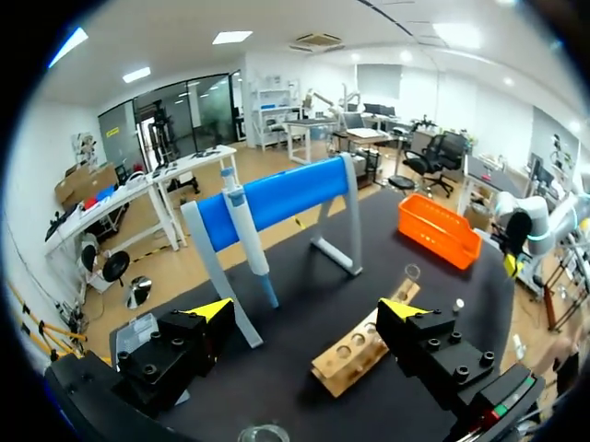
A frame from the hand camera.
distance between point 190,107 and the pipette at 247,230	579 cm
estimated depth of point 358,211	39 cm
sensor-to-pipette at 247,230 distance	23 cm
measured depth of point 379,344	27 cm
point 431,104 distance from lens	342 cm
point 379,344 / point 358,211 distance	26 cm
